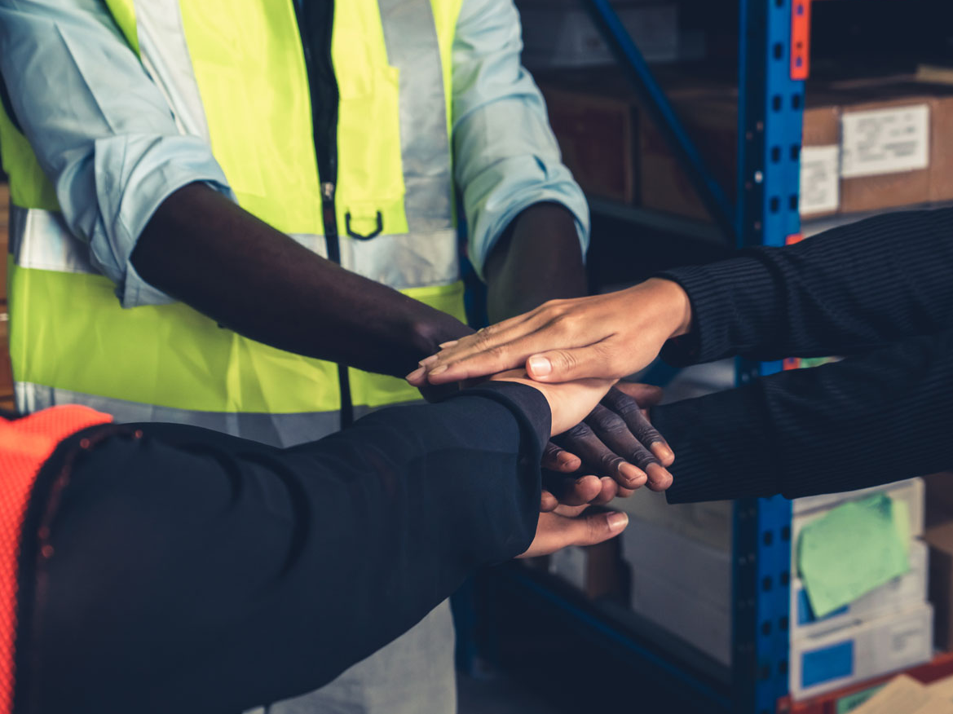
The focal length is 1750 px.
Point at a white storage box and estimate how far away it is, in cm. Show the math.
Position in the image: (861, 652)
Edges: (790, 675), (932, 628)
Size in pixels = √((932 - 790)² + (675 - 628)²) = 150 px
Physical size ≈ 16.4 cm
Depth = focal length × physical size / size in pixels = 1750 × 16.4 / 150 = 191.3 cm
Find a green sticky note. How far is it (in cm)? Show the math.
Position in the image: (853, 550)
Edges: (807, 592), (904, 504)
Size in pixels = √((904 - 807)² + (592 - 504)²) = 131 px
Physical size ≈ 14.1 cm
Depth = focal length × physical size / size in pixels = 1750 × 14.1 / 131 = 188.4 cm
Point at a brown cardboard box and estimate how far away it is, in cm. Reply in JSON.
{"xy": [944, 147], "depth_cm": 189.4}
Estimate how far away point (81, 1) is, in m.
1.45
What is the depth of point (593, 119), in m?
2.00
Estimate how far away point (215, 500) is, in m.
1.05
